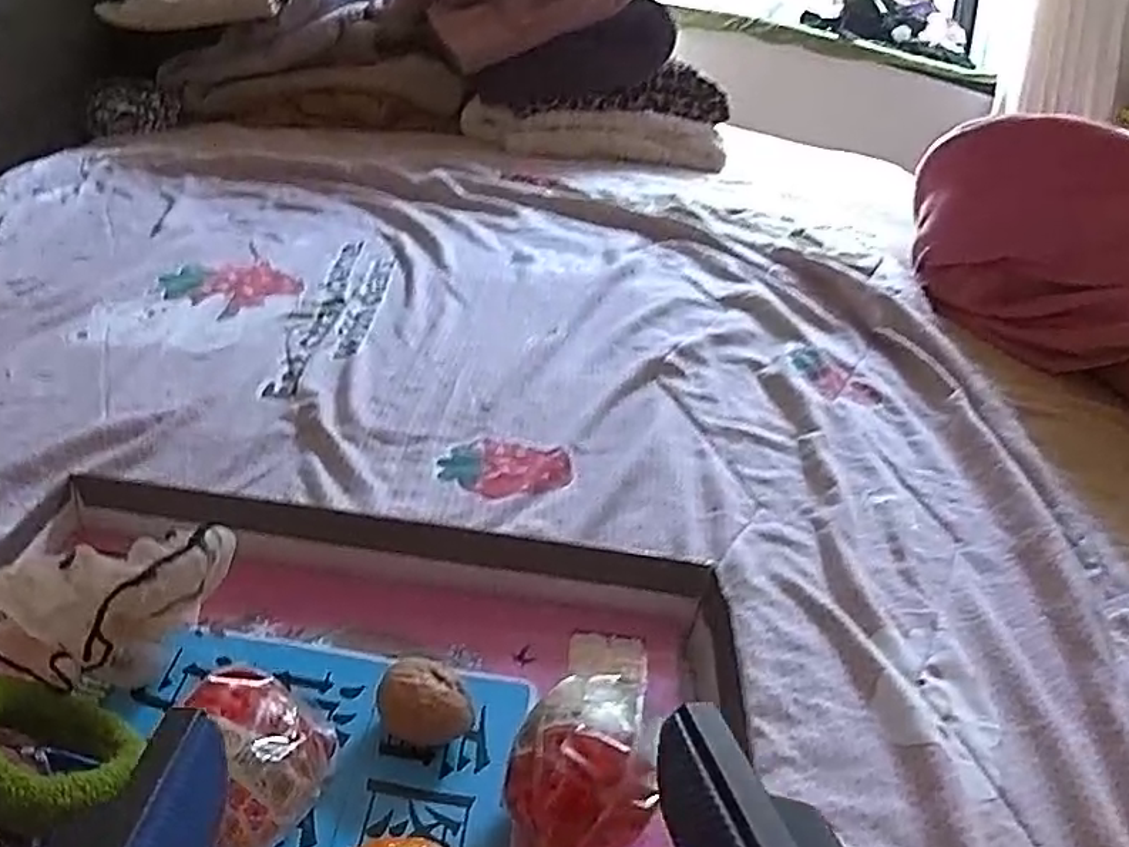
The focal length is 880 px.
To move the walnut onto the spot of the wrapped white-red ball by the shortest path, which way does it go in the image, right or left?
left
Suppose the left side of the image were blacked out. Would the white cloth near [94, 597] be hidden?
yes
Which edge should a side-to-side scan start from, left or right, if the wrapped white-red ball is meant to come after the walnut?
right
